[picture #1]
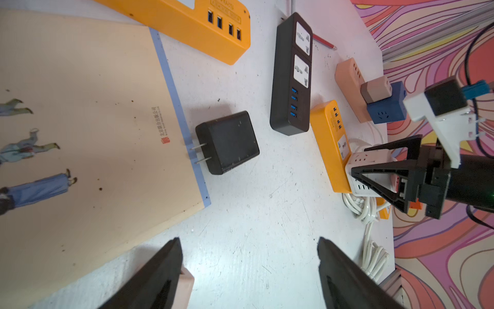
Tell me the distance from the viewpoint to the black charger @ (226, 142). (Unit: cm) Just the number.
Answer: 16.4
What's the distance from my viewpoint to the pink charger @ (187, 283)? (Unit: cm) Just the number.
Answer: 13.2
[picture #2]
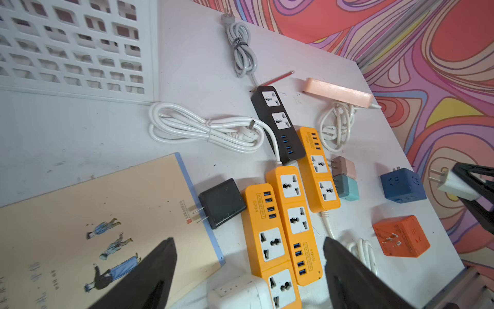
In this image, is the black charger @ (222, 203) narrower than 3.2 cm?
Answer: no
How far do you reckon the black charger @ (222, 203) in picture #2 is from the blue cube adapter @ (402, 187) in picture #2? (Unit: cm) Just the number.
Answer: 43.4
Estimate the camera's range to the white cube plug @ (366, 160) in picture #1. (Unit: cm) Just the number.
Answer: 28.0
